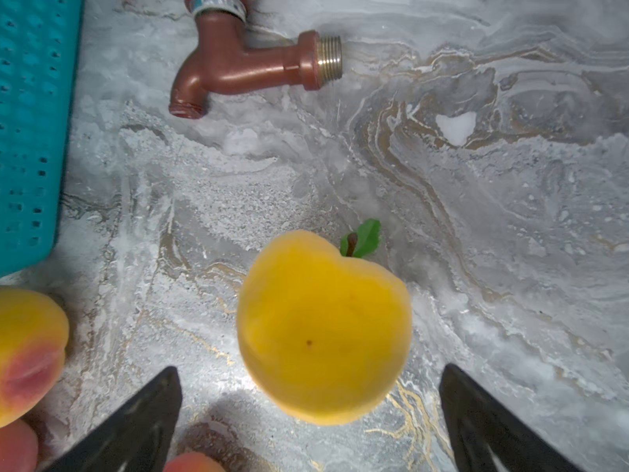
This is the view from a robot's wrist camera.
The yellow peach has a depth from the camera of 9 cm.
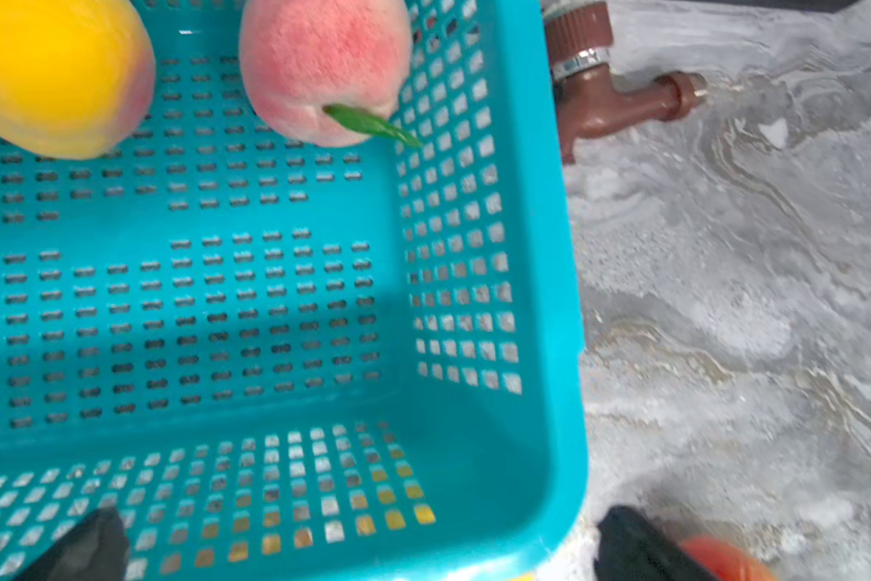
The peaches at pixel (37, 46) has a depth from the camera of 17 cm.
